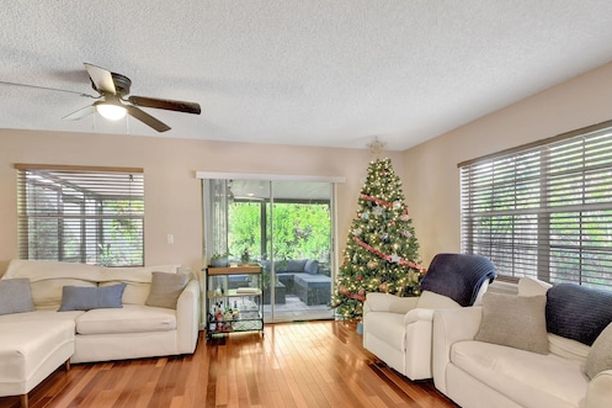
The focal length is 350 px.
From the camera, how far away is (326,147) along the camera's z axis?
5169 millimetres

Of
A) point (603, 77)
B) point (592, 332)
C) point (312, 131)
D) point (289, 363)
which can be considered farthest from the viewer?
point (312, 131)

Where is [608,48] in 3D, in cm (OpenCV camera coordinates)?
(205, -104, 240)

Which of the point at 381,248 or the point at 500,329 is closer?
the point at 500,329

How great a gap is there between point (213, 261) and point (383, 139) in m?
2.75

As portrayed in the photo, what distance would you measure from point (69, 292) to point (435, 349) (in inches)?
145

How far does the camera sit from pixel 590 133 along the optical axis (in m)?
2.77

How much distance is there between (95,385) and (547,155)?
4.43m

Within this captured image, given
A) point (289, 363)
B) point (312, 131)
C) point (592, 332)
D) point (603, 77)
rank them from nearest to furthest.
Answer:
point (592, 332)
point (603, 77)
point (289, 363)
point (312, 131)

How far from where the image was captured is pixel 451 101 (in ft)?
11.1

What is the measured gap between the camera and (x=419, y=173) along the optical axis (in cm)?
506

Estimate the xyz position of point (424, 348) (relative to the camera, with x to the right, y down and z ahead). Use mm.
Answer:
(979, 1194, 2830)

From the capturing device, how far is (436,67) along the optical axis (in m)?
2.67

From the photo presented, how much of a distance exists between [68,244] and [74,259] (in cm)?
20

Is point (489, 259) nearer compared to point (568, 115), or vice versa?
point (568, 115)

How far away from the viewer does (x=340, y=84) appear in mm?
2995

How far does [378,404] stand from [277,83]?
2639 millimetres

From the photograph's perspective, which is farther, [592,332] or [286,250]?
[286,250]

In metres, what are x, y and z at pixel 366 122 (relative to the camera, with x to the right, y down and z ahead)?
(0.69, -0.92, 4.04)

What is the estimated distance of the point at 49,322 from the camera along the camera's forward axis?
122 inches

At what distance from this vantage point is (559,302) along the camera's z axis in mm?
2505

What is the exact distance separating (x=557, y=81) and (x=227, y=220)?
3.92 m

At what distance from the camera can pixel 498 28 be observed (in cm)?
216
